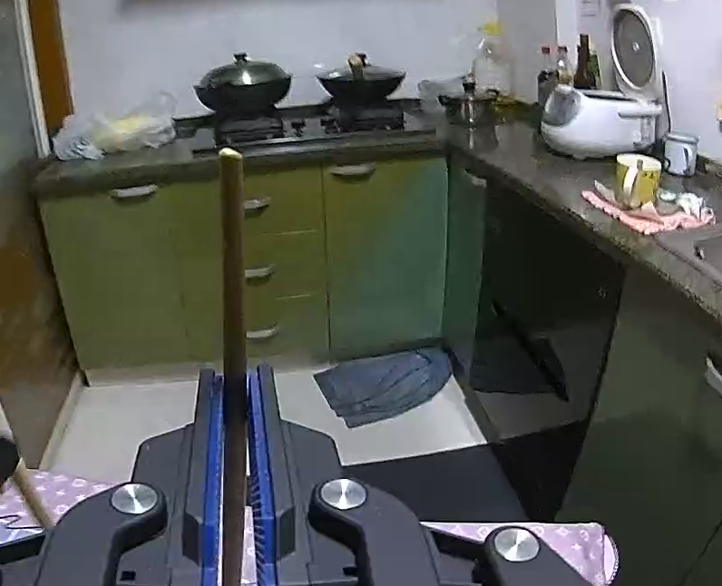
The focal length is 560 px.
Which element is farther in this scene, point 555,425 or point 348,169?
point 348,169

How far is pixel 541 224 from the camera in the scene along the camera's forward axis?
118.6 centimetres

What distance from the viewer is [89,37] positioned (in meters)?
1.754

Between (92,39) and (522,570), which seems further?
(92,39)

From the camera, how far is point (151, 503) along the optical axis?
7.7 cm

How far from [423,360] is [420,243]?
44.2 centimetres

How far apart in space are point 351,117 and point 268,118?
0.913 feet

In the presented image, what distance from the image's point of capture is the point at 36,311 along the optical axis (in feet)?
4.873

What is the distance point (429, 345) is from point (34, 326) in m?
1.347

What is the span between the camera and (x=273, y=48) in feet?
6.338

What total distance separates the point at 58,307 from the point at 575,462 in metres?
1.603

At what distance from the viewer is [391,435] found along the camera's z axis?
1690 millimetres

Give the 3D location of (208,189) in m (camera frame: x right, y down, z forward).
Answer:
(-0.447, -0.307, 1.586)

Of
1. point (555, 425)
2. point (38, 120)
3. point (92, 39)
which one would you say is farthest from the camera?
point (92, 39)

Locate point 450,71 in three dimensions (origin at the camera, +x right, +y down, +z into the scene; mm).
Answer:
(392, -870, 2113)

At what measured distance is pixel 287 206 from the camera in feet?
5.449

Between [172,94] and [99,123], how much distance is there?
1.184 feet

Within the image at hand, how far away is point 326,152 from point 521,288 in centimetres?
69.3

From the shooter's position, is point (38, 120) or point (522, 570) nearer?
point (522, 570)

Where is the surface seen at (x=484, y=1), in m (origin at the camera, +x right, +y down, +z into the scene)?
(0.563, -1.153, 2.029)

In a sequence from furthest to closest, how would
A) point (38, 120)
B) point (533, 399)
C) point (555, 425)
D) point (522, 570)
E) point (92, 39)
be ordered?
point (92, 39)
point (38, 120)
point (533, 399)
point (555, 425)
point (522, 570)

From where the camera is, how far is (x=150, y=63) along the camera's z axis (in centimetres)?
184.8

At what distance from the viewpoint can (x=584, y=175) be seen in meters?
1.244
